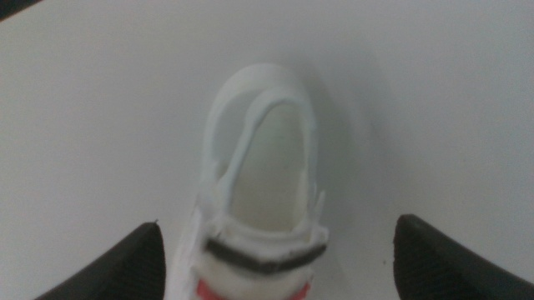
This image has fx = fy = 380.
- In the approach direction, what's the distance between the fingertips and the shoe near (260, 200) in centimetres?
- 5.1 cm
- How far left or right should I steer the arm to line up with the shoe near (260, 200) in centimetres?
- 0.8 cm to the left
